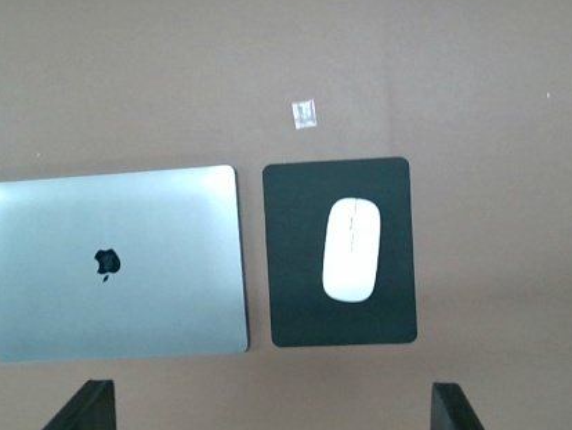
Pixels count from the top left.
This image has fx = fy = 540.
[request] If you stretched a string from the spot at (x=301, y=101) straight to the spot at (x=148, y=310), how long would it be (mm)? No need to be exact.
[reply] around 292 millimetres
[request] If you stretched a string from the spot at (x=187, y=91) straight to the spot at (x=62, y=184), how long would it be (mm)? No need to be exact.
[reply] around 178 millimetres
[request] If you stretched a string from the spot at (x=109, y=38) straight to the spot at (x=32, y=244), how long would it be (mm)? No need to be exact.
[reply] around 253 millimetres
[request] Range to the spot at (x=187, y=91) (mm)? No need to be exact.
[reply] around 600 millimetres
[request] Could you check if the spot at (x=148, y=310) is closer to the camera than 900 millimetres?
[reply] yes
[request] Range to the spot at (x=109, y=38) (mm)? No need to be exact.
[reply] around 605 millimetres
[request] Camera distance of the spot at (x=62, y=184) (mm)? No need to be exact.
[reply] around 619 millimetres
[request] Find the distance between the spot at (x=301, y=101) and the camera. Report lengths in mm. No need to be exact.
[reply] around 586 millimetres
